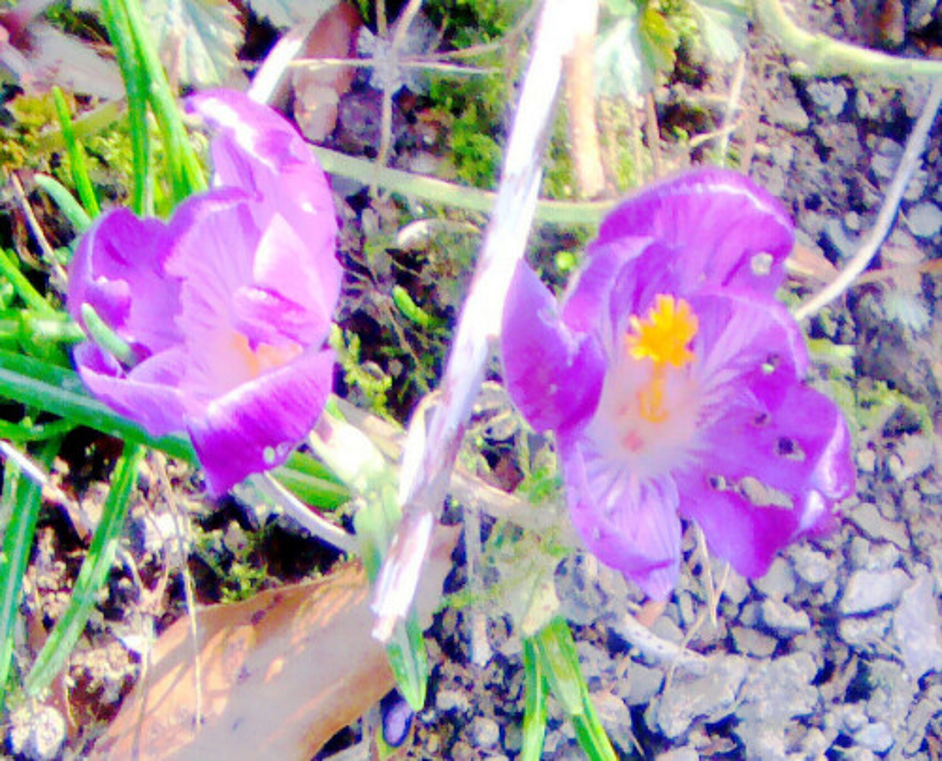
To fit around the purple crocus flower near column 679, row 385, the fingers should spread 0.050 m.
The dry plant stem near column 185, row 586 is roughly 0.001 m across.
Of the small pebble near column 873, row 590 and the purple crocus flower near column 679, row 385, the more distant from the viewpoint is the small pebble.
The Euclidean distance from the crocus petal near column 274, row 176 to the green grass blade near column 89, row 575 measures 0.067 m.
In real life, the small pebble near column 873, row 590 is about 0.011 m long.
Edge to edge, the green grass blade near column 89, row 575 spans 0.004 m.
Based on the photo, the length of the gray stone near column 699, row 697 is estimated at 0.017 m.
